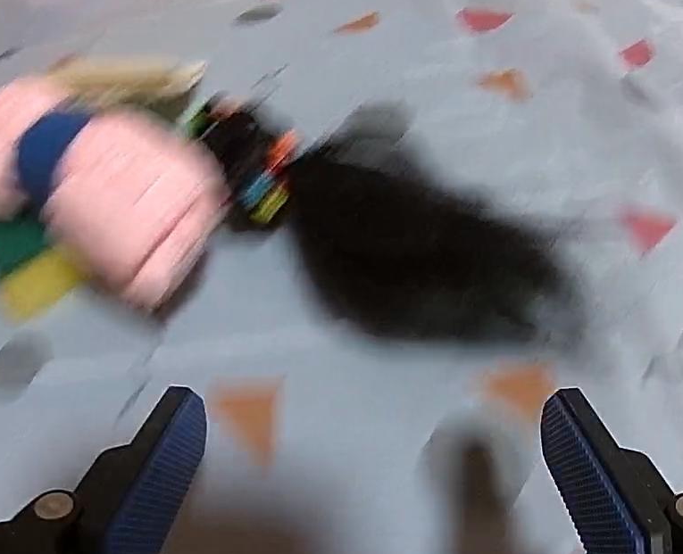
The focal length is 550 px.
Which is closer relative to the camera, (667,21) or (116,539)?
(116,539)

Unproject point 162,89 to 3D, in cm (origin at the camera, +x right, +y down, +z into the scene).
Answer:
(-8.5, -8.6, 23.6)

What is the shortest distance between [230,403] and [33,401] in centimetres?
7.5

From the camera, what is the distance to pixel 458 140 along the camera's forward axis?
0.242 m

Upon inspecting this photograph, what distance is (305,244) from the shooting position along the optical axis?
209 millimetres

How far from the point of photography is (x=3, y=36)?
457mm

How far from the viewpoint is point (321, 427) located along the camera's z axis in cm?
16.0

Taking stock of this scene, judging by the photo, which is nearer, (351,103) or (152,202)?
(152,202)

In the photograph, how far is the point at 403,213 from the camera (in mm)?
170

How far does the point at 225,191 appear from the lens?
0.661ft

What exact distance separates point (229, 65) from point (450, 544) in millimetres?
285

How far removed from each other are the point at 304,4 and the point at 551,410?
346mm

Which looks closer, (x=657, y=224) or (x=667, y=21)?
(x=657, y=224)

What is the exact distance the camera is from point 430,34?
30.9 cm

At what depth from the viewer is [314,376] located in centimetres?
17.2

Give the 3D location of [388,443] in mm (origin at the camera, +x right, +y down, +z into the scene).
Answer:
(13, 49, 154)

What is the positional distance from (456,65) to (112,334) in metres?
0.223

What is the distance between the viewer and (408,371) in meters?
0.170

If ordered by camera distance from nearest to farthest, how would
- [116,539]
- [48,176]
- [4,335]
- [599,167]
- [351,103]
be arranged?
[116,539] → [48,176] → [4,335] → [599,167] → [351,103]

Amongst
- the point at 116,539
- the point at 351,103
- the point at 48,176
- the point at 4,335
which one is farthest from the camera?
the point at 351,103

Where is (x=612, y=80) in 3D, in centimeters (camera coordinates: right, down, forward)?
(13.8, -9.9, 24.3)

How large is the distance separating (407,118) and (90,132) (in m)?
0.150

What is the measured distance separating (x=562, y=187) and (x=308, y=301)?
11.5 centimetres
